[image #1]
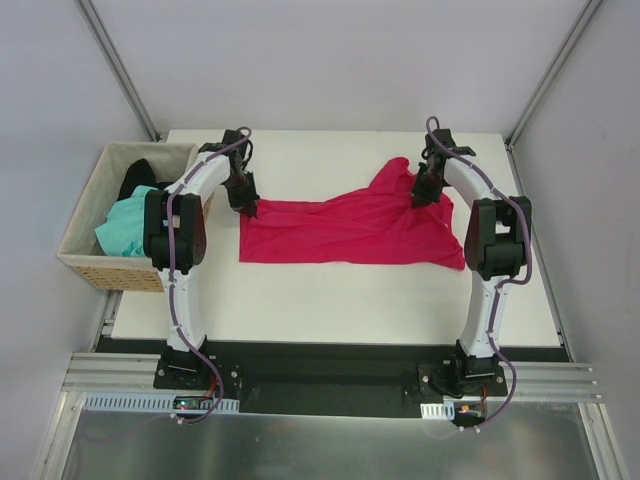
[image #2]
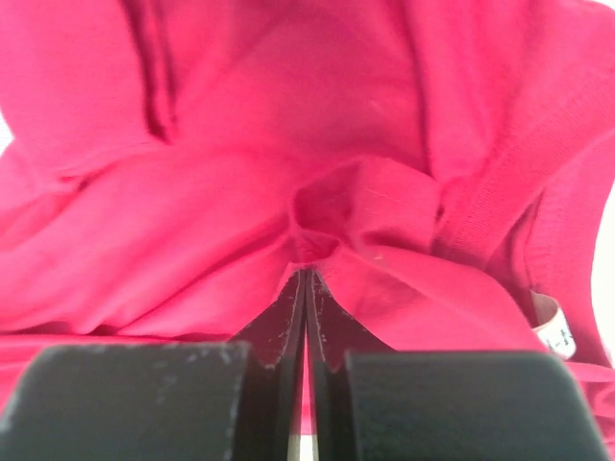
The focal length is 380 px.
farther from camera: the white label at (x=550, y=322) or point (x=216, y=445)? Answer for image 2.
The white label at (x=550, y=322).

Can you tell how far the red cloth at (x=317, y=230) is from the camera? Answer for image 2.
0.167 metres.

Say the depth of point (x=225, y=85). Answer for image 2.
0.145 metres.

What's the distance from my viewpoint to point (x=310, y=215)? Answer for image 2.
0.167 metres.

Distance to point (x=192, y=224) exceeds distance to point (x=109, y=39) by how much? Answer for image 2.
0.042 metres.

